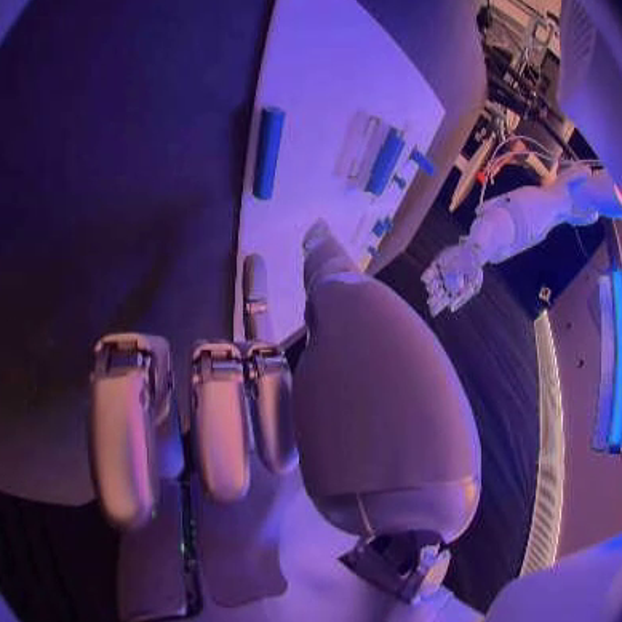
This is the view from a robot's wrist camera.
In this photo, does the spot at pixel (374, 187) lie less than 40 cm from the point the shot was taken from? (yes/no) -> Yes.
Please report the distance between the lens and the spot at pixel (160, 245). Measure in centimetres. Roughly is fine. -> Somewhere near 12 cm.
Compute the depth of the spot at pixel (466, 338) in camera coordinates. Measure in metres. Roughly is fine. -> The spot at pixel (466, 338) sits about 1.29 m away.
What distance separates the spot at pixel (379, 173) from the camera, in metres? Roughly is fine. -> Estimated at 0.21 m.
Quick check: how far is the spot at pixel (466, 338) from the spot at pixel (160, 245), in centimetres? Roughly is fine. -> It comes to 168 cm.
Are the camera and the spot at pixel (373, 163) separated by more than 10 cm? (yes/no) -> Yes.
